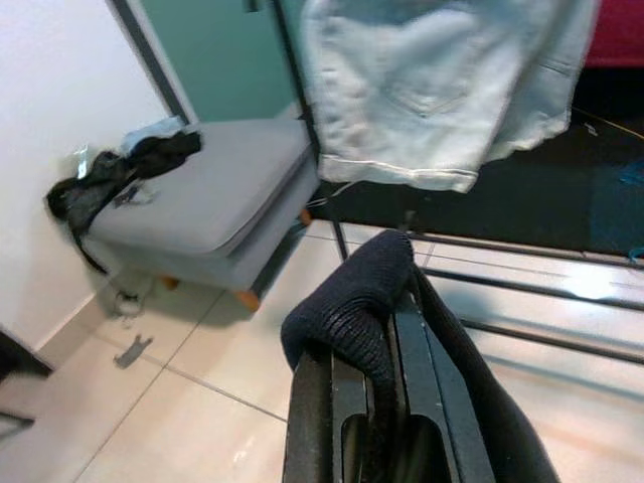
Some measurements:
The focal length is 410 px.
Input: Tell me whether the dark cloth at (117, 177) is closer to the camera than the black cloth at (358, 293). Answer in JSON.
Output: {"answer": false}
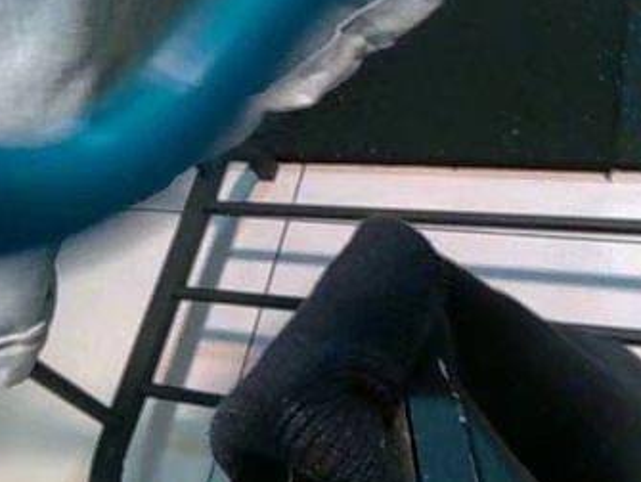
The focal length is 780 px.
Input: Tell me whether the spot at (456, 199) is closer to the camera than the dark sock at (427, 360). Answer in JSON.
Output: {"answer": false}
